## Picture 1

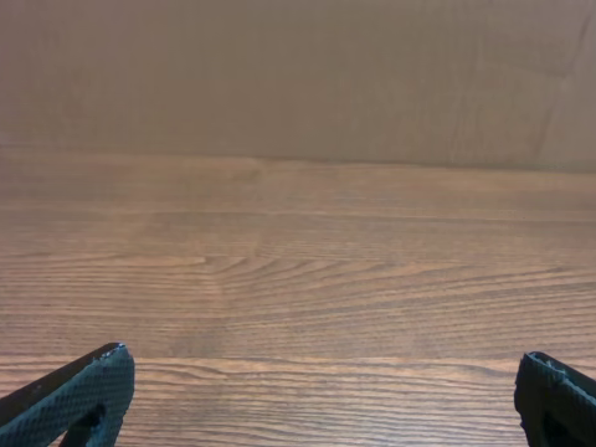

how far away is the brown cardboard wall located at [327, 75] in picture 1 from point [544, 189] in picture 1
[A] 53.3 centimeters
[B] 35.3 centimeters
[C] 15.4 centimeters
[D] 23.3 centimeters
[B]
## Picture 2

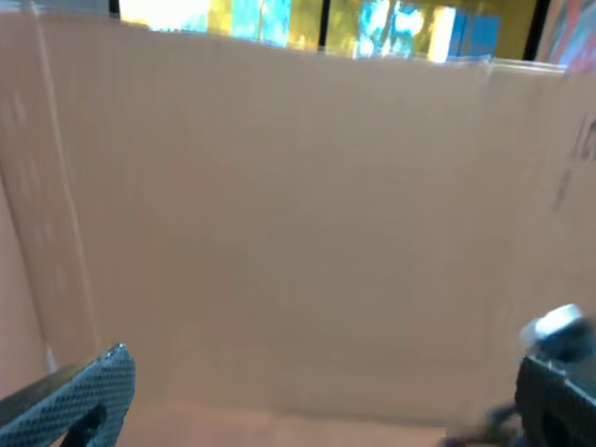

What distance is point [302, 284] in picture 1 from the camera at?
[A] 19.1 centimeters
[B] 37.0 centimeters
[B]
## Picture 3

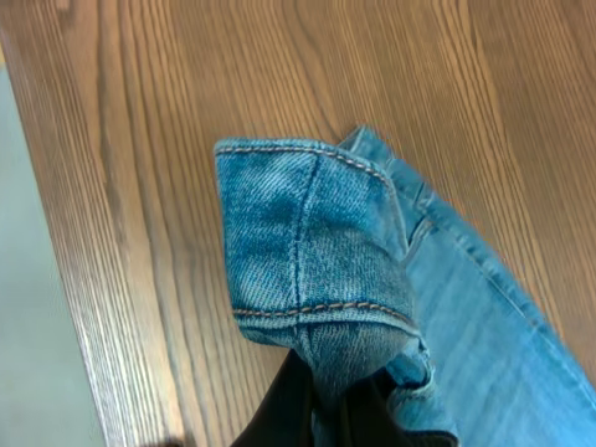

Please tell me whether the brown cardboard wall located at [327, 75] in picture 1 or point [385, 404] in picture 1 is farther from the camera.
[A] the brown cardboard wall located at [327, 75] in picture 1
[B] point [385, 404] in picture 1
[A]
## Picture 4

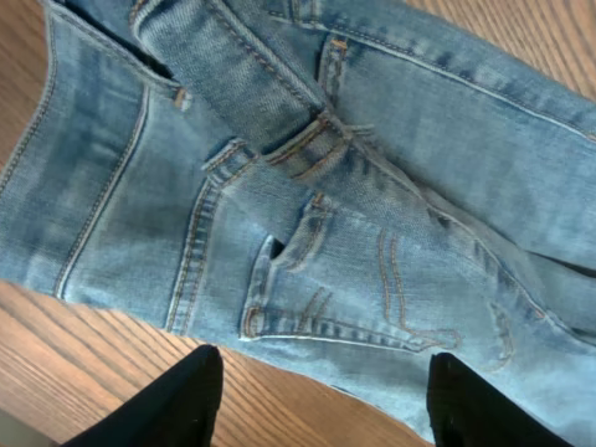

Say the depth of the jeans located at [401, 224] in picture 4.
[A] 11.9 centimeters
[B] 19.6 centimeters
[B]
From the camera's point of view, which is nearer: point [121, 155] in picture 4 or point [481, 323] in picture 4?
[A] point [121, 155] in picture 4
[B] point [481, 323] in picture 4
[A]
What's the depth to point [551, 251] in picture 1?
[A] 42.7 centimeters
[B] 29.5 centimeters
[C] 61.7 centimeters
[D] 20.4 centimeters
[A]
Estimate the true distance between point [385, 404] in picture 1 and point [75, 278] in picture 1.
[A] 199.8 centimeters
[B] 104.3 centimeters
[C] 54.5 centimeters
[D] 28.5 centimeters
[D]
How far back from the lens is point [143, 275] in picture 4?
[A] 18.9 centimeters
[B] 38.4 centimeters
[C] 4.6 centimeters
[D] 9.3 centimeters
[A]
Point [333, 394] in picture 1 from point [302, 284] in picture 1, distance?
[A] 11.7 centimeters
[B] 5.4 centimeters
[A]
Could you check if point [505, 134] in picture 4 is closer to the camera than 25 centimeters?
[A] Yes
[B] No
[A]
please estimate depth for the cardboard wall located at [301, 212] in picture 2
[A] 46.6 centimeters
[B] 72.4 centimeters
[B]
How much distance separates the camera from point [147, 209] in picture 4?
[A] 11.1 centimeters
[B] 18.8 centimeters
[B]
